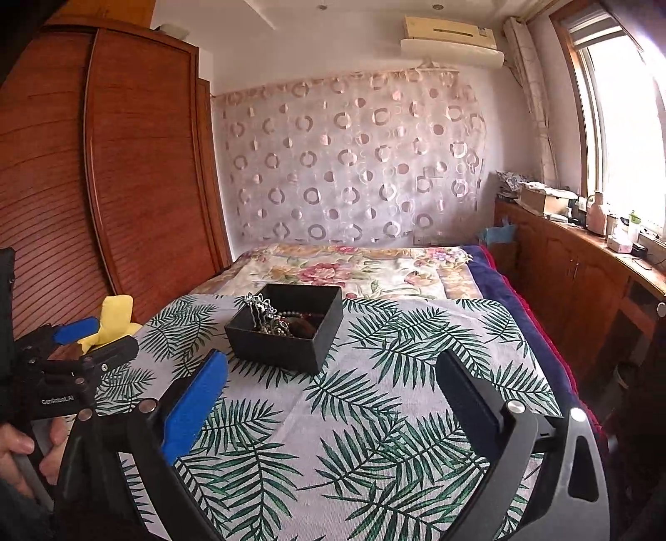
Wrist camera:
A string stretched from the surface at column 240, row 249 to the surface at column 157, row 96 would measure 177 cm.
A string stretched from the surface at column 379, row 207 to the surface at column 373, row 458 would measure 206 cm.
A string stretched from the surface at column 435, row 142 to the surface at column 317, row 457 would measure 216 cm.
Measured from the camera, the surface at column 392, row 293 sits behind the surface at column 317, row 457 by 83 cm.
